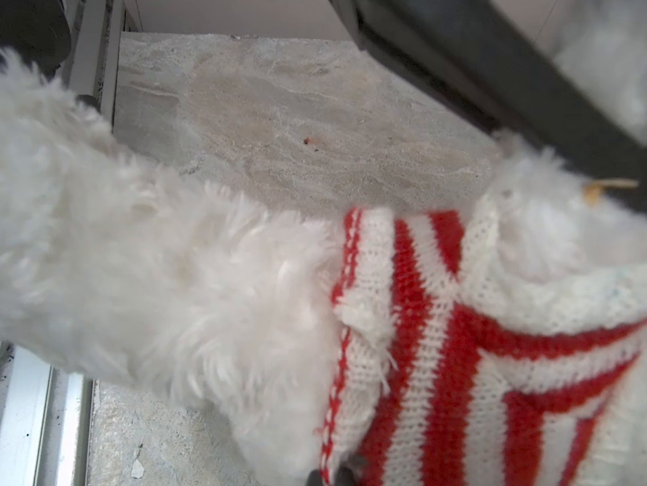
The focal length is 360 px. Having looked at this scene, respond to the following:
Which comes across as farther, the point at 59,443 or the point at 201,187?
the point at 59,443

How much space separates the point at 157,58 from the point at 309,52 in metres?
0.182

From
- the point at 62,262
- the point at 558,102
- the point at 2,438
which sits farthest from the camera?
the point at 2,438

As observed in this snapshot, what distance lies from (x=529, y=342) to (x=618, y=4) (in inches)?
2.54

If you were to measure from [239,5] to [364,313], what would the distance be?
0.560 meters

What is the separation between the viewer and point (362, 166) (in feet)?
1.206

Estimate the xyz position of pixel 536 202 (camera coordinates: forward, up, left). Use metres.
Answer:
(0.076, 0.007, -0.044)

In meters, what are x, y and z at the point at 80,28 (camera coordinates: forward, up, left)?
(0.439, 0.226, 0.277)

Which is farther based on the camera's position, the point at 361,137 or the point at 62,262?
the point at 361,137

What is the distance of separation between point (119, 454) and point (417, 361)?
191 millimetres

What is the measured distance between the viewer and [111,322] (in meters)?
0.097

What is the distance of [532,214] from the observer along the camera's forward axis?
7.6cm

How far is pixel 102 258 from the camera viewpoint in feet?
0.317

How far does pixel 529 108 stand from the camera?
6.9 cm

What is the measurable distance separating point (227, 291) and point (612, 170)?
0.091 meters

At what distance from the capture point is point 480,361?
8.2 centimetres

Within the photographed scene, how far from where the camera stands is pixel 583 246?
0.074 metres

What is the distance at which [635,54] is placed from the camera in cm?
7.3

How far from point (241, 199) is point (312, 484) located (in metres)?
0.077

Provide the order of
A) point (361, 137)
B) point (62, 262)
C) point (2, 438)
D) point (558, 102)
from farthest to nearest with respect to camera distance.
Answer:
1. point (361, 137)
2. point (2, 438)
3. point (62, 262)
4. point (558, 102)

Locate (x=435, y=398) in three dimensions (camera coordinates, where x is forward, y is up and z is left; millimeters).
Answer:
(82, -34, -26)

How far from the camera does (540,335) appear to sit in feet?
0.255

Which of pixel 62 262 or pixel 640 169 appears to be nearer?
pixel 640 169
